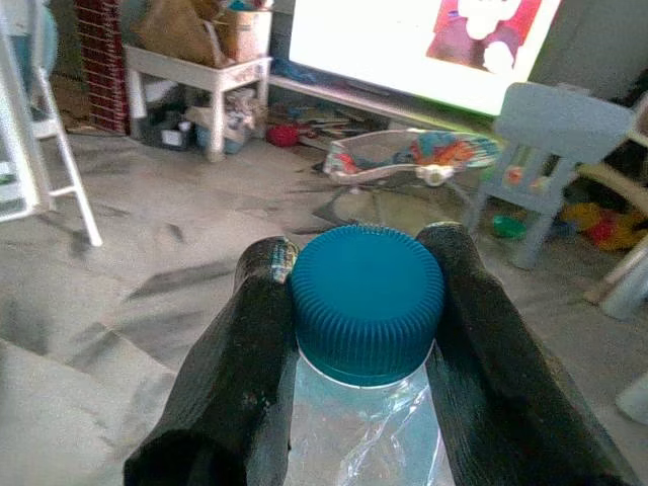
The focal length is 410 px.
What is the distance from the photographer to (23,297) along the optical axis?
40.56 inches

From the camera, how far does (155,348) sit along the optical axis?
966 mm

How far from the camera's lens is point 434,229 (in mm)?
93

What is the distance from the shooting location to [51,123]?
3.345 ft

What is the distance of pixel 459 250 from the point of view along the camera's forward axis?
0.083 metres

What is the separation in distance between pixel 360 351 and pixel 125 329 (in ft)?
3.499

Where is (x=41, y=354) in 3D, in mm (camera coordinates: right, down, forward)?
(-628, 260, 914)

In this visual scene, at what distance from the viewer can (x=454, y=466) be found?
68mm

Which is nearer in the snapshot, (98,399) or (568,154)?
(98,399)

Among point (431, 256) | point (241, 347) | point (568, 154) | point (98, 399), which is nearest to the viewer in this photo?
point (241, 347)

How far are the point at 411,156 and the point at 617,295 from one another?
0.850 m

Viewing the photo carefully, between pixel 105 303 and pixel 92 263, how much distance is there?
173mm

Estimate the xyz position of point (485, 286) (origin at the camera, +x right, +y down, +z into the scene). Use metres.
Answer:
(0.029, 0.008, 0.072)

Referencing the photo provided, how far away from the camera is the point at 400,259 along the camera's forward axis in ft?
0.265

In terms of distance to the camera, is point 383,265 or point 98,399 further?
point 98,399

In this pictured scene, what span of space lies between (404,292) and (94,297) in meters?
1.166

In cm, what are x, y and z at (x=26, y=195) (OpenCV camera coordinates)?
(-60.4, -8.6, 83.7)

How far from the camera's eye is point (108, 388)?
87.7 cm

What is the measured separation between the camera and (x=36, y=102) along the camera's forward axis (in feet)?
3.443

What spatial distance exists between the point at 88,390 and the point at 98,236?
0.517 metres

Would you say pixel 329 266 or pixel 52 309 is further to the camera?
pixel 52 309

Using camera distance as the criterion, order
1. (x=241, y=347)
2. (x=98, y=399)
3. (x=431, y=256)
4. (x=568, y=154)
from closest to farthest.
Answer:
(x=241, y=347) < (x=431, y=256) < (x=98, y=399) < (x=568, y=154)
